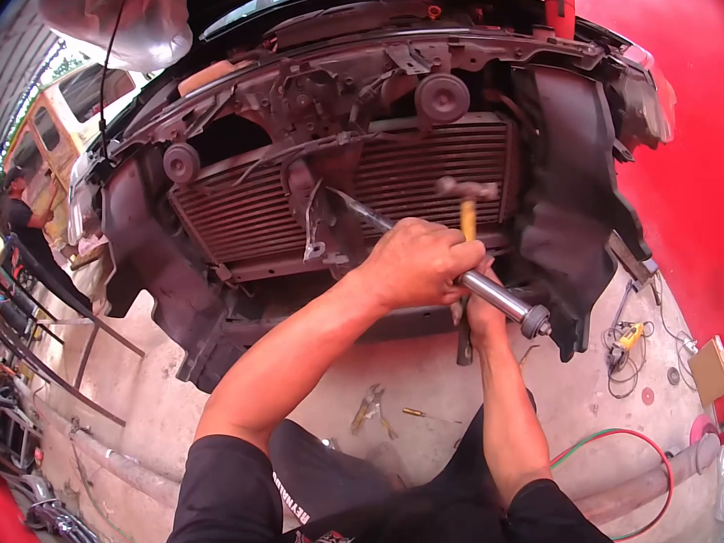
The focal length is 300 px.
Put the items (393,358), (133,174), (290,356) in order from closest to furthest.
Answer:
(290,356)
(133,174)
(393,358)

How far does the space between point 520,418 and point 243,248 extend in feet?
1.949

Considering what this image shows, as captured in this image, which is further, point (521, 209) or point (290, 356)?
point (521, 209)

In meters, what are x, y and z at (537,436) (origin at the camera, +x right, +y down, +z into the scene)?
(0.252, 0.237, 0.328)

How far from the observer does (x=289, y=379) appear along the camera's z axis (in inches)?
11.07

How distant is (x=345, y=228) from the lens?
51.6 centimetres

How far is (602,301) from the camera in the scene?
1.074 metres

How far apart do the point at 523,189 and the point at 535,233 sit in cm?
8.5

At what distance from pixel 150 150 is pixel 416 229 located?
48.1 cm

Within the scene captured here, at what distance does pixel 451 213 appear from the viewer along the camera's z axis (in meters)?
0.522

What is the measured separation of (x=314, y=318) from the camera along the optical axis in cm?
30.1

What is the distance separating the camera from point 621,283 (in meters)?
1.071

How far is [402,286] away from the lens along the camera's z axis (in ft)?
0.932

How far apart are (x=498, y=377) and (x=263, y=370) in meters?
0.315

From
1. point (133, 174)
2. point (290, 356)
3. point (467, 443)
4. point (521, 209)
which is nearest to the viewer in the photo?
point (290, 356)

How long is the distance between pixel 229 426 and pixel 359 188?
396 millimetres

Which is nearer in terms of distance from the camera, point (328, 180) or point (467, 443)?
point (328, 180)

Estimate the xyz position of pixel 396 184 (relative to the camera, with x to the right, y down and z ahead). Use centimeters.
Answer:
(5.6, -14.5, 47.9)

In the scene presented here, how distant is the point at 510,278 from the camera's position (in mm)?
620

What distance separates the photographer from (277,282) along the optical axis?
851 millimetres

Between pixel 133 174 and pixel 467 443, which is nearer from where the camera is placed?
pixel 133 174

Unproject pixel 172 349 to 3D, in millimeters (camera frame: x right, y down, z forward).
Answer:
(-1103, 433, 1434)

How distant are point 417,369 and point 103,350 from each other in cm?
213.1
